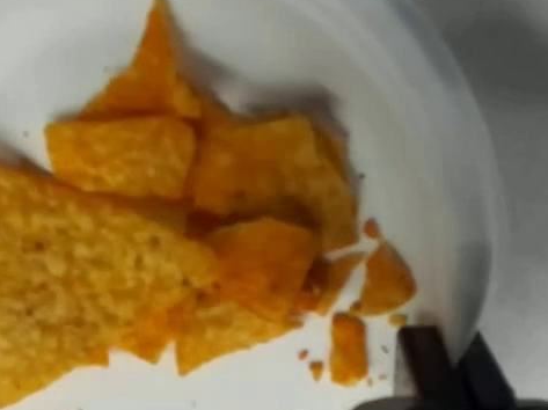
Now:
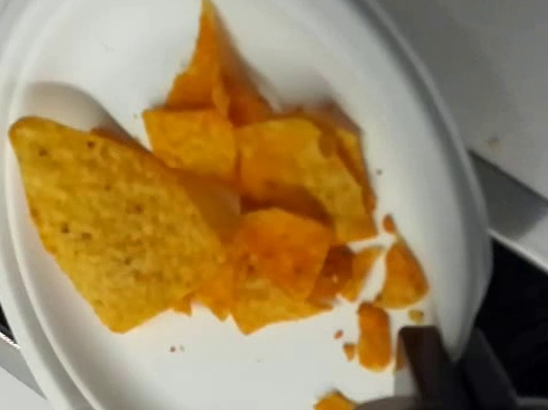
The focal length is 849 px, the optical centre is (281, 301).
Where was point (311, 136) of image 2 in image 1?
moved
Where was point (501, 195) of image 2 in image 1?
out of view
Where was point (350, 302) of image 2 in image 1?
moved
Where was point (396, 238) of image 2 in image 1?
moved
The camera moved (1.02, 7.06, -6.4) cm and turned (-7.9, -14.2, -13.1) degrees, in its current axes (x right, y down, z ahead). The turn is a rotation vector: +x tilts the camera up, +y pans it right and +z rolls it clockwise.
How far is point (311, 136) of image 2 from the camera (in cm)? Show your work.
Match in image 1: it moved, so can't triangulate
Estimated depth ≈ 16.8 cm
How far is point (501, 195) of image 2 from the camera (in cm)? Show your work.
Match in image 1: out of view, so can't triangulate
Estimated depth ≈ 25.0 cm
